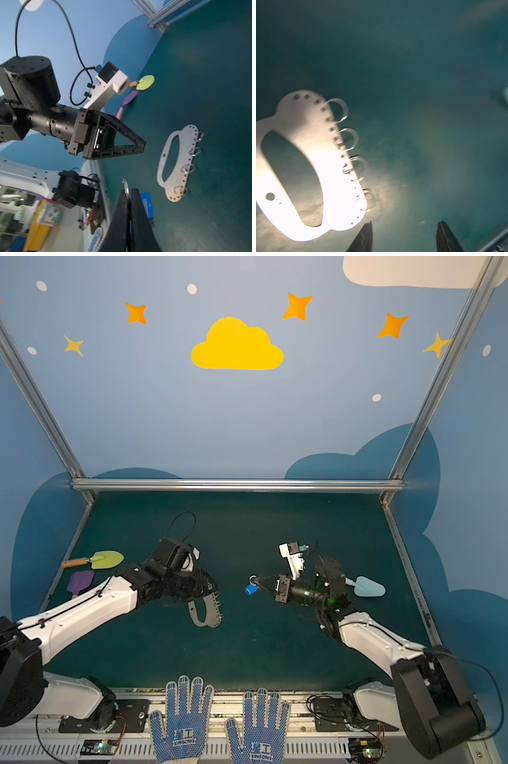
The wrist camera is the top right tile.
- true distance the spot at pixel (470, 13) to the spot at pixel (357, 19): 209 mm
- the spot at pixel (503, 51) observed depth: 328 mm
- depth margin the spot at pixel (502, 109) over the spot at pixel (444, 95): 90 mm
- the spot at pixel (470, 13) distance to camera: 270 mm
